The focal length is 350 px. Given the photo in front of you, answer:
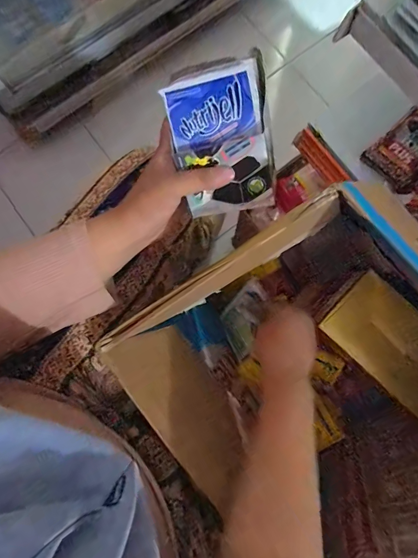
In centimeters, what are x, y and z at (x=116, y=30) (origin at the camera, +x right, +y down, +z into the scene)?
(-22.7, -61.2, 84.8)

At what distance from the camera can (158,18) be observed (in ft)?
2.841

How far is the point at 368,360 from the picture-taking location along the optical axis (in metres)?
0.463

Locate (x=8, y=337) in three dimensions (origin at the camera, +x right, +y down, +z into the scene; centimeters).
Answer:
(-19.0, 5.5, 32.8)

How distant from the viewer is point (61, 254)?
1.049 ft

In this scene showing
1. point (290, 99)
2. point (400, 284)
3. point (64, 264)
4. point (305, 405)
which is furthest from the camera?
point (290, 99)

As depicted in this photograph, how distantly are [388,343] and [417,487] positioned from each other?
0.535ft

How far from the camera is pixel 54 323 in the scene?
1.148ft

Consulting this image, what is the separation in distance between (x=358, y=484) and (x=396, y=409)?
0.130 metres

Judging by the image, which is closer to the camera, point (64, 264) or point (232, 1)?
point (64, 264)

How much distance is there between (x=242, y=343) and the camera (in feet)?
1.682

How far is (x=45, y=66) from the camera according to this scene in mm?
834

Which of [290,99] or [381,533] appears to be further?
[290,99]

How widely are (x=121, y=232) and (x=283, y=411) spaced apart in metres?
0.246

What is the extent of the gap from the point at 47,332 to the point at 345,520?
0.399m

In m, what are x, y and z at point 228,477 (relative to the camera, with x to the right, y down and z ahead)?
(0.019, 0.193, 0.338)

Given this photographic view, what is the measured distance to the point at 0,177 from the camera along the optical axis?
3.328 feet

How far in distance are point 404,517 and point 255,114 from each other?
43.5cm

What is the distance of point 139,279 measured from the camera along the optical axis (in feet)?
1.337

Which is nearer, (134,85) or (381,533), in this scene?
(381,533)

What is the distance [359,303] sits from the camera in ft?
1.489

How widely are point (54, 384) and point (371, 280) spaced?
0.394 metres

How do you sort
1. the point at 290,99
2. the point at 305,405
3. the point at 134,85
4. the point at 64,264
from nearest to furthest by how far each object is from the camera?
1. the point at 64,264
2. the point at 305,405
3. the point at 134,85
4. the point at 290,99
